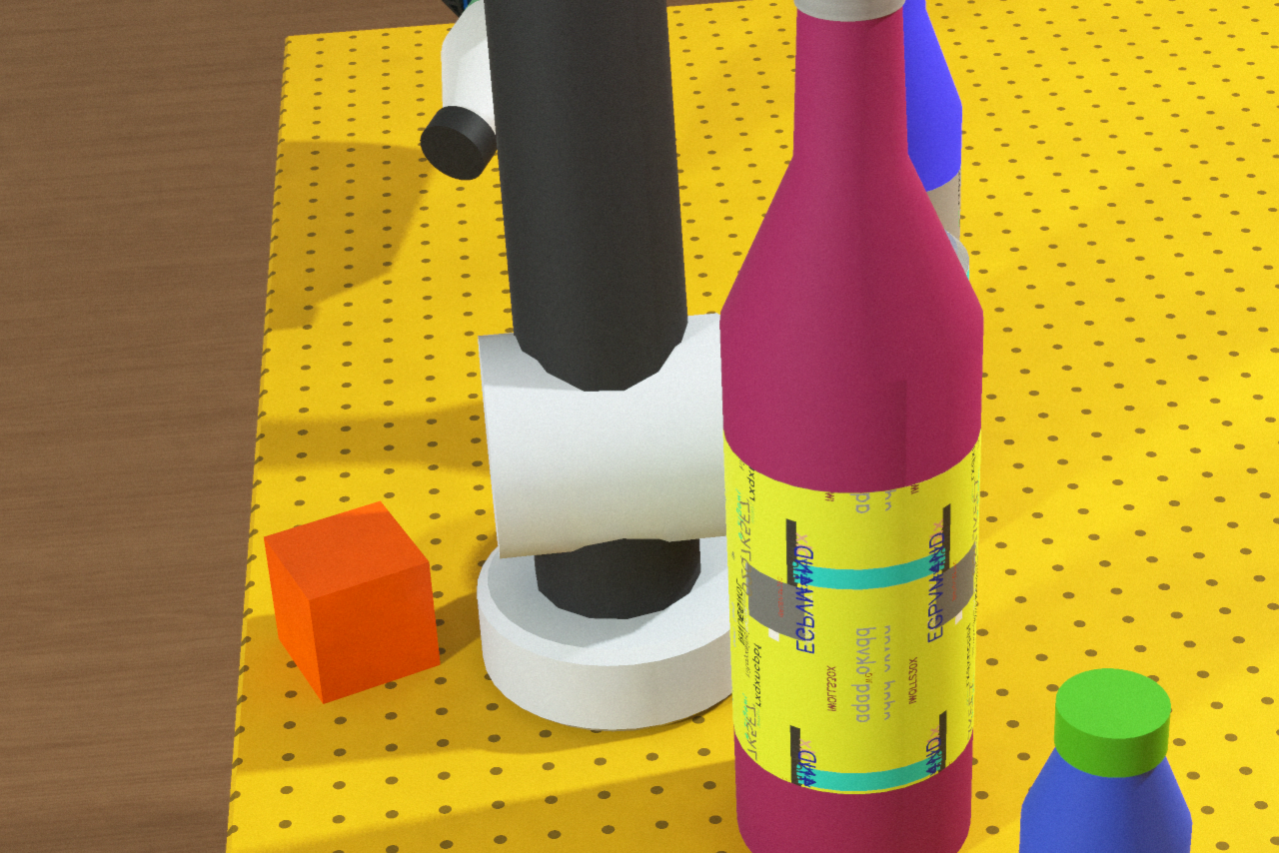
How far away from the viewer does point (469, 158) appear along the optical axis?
109.8cm

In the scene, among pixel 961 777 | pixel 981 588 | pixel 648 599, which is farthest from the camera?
pixel 981 588

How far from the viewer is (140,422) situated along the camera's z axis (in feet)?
9.355

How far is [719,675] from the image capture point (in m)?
0.897

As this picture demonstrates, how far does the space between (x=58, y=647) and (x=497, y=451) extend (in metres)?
1.745

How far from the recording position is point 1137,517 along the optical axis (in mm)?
992

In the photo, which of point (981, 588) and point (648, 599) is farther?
point (981, 588)

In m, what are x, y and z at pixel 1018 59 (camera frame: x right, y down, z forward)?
(0.195, -0.189, 1.351)

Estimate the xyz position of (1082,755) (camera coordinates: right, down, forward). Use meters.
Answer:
(0.116, 0.086, 0.685)

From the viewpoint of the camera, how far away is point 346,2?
382.9cm

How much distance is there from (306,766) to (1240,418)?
40.5 cm

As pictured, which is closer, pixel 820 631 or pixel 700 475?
pixel 820 631

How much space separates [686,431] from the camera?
0.852 meters

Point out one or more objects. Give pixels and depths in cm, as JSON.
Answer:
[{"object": "cube", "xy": [353, 601], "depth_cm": 90.3}]

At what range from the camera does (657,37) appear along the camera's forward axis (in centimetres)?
83.3

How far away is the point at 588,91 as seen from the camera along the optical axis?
82.3 centimetres

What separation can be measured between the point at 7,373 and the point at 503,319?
6.313ft

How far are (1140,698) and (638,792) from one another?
0.227m
